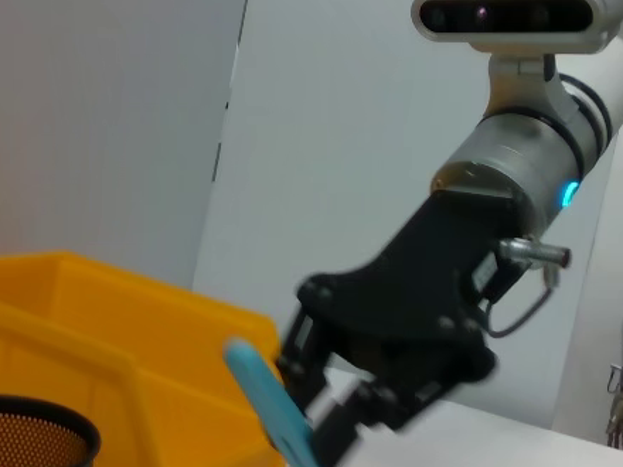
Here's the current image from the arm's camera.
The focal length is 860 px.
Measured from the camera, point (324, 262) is 0.920 m away.
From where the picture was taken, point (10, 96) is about 0.594 m away.
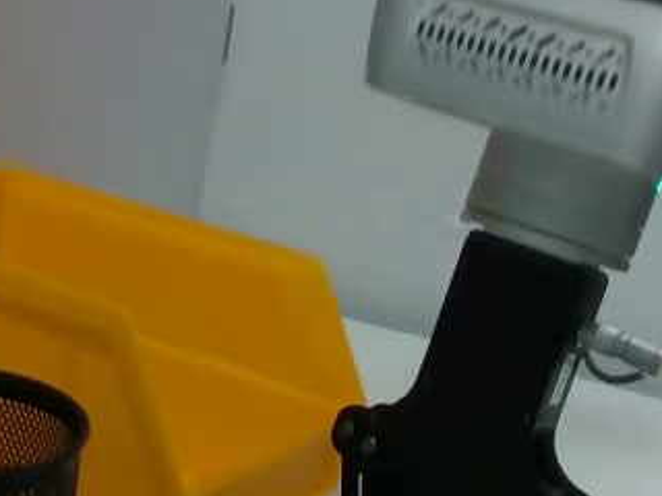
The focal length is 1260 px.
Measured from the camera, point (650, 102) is 0.337 m away.
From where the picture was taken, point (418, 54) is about 0.366 m away.
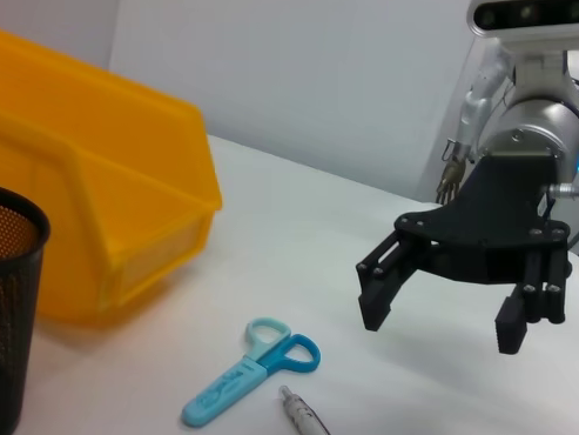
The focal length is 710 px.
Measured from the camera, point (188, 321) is 0.473 m away.
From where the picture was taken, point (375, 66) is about 0.824 m away.
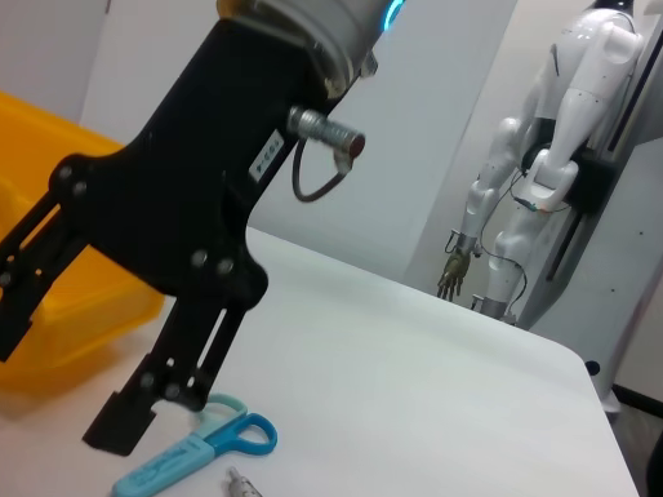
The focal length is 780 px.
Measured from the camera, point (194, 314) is 0.276 m away.
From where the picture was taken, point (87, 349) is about 0.439 m away.
